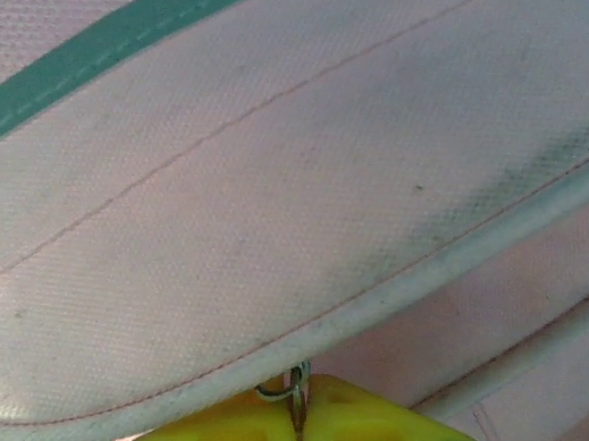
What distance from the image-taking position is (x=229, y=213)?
0.236 feet

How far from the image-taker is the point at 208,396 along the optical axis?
0.068 meters

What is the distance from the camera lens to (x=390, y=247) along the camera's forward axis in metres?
0.070

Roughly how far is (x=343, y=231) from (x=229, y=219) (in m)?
0.018

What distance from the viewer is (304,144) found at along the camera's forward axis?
73mm

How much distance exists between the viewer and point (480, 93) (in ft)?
0.242

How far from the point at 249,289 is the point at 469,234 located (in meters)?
0.035

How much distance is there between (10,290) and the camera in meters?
0.074

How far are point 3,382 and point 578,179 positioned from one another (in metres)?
0.099

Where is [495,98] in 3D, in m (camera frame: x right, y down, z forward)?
(0.033, -0.020, 0.073)

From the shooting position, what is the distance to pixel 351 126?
2.89 inches

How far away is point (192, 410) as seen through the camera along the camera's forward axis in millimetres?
68

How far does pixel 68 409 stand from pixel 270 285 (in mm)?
38

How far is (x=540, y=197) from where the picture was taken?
69 millimetres

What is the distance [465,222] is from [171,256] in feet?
0.155

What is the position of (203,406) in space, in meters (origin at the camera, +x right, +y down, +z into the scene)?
(-0.014, 0.029, 0.068)

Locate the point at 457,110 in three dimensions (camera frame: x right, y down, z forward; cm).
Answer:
(2.7, -1.8, 7.3)

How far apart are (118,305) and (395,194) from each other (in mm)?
48
